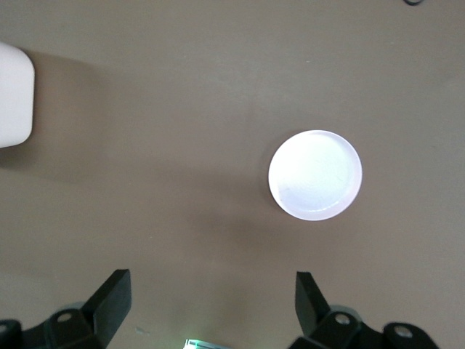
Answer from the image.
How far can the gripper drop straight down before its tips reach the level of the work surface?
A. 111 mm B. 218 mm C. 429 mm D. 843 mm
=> C
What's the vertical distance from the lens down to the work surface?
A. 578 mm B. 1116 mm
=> A
